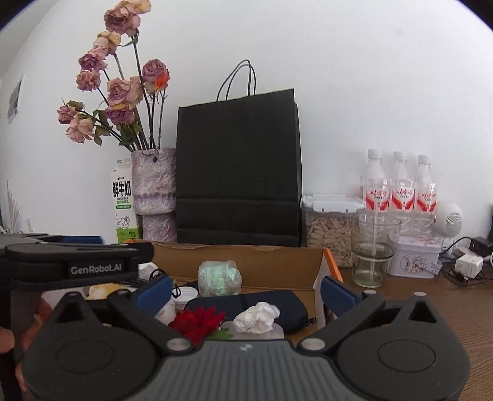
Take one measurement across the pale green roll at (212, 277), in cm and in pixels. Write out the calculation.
Real span ≈ 6.0 cm
Edges: (197, 279), (241, 276)
Span in pixels = √((241 − 197)² + (279 − 276)²) = 44 px
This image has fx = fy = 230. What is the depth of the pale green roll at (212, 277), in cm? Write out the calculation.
Depth = focal length × real span / span in pixels = 230 × 6.0 / 44 = 31.4 cm
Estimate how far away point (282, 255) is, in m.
0.328
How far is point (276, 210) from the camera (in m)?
0.407
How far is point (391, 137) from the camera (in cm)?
41.1
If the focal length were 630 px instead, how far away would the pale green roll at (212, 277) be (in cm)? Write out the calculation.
Depth = focal length × real span / span in pixels = 630 × 6.0 / 44 = 85.9 cm
